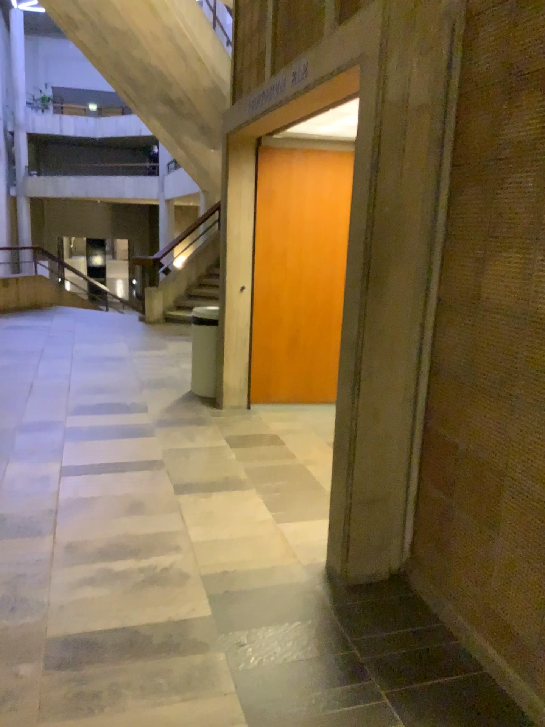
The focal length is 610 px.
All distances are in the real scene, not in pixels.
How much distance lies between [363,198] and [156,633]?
67.8 inches

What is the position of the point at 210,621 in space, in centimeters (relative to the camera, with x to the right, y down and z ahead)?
(-23, 98, 222)

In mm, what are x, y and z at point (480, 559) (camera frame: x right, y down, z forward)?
(742, 726, 2156)

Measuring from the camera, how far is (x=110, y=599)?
2.32 m

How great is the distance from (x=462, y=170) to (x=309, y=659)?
1808 mm

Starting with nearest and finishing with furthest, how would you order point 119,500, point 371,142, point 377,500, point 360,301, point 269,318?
point 371,142
point 360,301
point 377,500
point 119,500
point 269,318

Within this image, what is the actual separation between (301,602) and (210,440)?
179cm

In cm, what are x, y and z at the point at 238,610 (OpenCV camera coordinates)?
(-13, 97, 230)

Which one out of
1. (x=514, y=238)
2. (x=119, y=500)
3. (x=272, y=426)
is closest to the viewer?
(x=514, y=238)

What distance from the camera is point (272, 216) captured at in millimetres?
4582

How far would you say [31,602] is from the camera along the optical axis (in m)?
2.27

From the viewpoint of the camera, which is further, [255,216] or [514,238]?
[255,216]

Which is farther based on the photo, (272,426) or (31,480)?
(272,426)

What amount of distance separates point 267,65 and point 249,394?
7.81 feet

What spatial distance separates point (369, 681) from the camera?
6.49ft

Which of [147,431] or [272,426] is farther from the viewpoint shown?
[272,426]

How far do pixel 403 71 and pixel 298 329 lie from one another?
2.81m

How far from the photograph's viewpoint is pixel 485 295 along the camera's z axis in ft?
6.93

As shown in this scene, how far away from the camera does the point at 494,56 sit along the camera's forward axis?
6.68 ft

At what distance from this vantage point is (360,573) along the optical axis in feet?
8.34

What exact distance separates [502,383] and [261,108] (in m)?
2.21

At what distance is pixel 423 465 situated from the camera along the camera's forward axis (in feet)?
8.30

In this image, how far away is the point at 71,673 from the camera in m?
1.94
